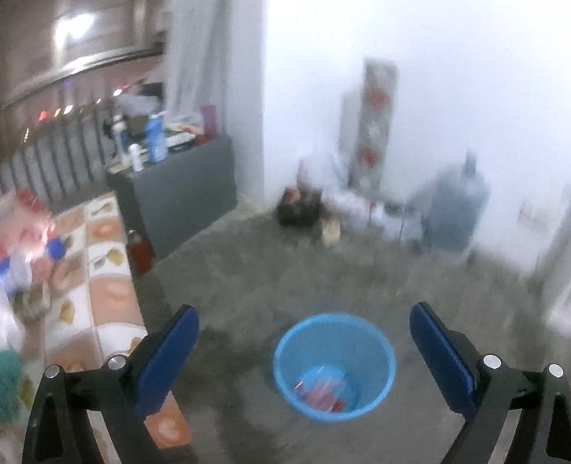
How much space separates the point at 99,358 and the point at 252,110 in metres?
1.194

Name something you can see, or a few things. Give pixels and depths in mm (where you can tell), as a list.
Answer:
- grey cabinet (179, 194): 1067 mm
- blue mesh basket (332, 339)
- leaf-patterned cloth (106, 288): 314 mm

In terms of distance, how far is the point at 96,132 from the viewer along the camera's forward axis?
1707 mm

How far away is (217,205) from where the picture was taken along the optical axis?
4.281 feet

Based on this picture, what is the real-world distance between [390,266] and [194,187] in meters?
0.933

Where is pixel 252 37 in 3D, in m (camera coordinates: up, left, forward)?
(0.899, 0.172, 0.966)

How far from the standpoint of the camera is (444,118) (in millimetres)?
1010

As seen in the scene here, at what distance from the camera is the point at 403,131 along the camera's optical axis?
3.927 feet

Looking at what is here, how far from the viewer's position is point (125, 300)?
1.024ft

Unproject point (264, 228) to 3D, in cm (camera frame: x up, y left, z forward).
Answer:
(1.6, 10.1, 126.6)

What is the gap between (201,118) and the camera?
1200 mm

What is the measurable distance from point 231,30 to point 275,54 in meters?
0.331

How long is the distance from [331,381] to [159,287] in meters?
0.724

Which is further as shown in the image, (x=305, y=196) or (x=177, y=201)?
(x=305, y=196)

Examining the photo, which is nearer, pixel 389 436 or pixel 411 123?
pixel 389 436

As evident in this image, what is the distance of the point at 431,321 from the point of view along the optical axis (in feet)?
0.282

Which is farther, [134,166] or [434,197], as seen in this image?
[434,197]

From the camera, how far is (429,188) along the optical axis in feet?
4.016
